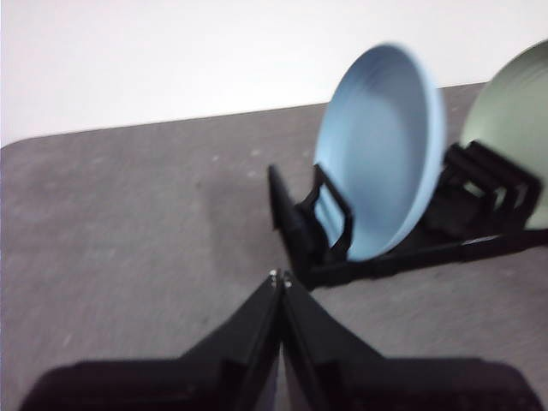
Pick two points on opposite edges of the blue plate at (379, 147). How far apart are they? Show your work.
Actual span ≈ 18.7 cm
Opposite edges: (361, 258), (397, 46)
Span in the image = sqrt((397 - 361)^2 + (258 - 46)^2) = 215 px
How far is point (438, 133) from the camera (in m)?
0.283
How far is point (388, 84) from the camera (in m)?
0.374
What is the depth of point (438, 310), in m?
0.338
